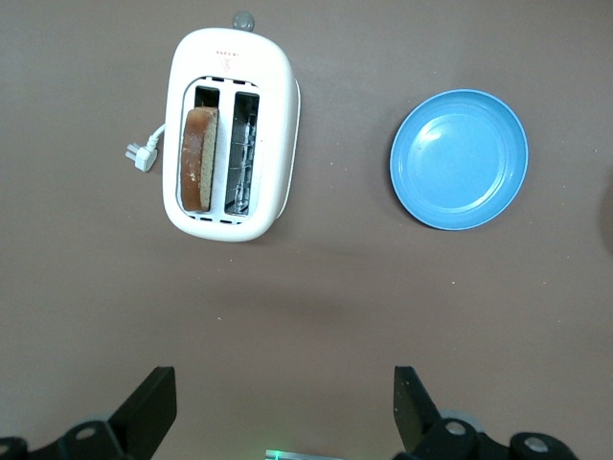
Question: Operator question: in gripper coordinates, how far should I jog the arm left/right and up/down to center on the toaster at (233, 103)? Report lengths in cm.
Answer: left 7.0 cm / up 17.9 cm

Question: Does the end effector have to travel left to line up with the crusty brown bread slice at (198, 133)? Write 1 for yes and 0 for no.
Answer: 1

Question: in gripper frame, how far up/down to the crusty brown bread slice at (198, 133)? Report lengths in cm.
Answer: up 13.8 cm

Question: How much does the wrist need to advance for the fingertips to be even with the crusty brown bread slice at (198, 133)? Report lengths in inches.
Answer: around 7.4 in

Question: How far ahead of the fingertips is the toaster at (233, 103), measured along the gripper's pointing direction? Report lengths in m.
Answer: around 0.239 m

